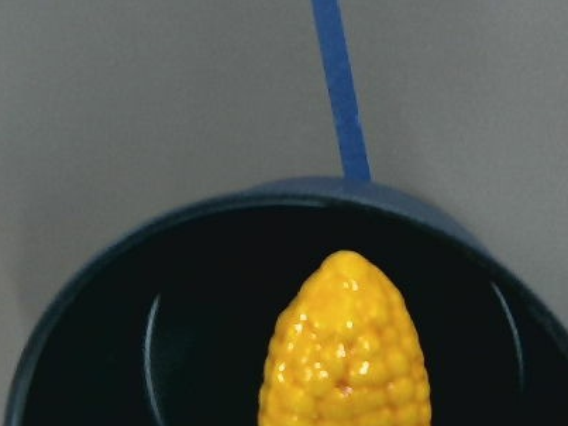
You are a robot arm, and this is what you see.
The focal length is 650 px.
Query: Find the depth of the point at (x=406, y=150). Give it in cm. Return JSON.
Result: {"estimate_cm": 25}
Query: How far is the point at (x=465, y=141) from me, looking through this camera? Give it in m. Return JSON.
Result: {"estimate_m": 0.24}
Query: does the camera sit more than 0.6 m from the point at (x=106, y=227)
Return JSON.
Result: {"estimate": false}
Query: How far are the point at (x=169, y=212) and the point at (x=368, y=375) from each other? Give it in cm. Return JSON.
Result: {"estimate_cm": 12}
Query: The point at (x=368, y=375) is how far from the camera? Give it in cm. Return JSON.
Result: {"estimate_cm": 17}
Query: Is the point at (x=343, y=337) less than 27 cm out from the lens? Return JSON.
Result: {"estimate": true}
